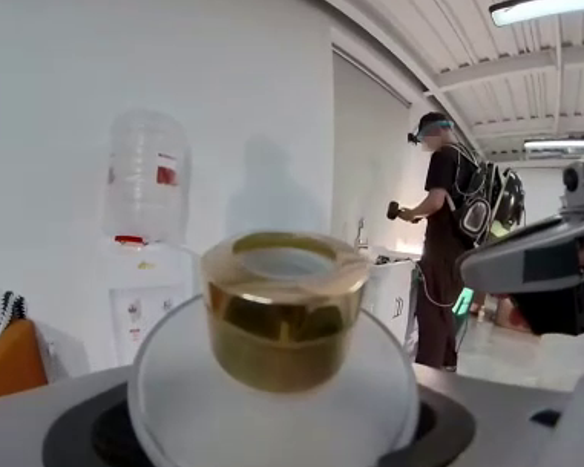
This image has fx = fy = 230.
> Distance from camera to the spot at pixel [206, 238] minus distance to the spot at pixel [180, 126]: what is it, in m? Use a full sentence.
The depth of the spot at pixel [206, 238] minus the depth of the spot at pixel [180, 126] comes out to 0.31 meters.
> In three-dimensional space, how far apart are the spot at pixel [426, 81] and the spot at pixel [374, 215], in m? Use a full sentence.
The distance from the spot at pixel [426, 81] to the spot at pixel [374, 215] is 1.80 meters.
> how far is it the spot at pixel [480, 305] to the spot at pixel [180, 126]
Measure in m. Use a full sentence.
A string stretched from the spot at pixel [480, 305] to the spot at pixel [180, 126] would measure 3.26 meters.
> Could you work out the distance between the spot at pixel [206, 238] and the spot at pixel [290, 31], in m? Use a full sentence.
Going straight from the spot at pixel [206, 238] to the spot at pixel [290, 31] covers 1.52 meters.
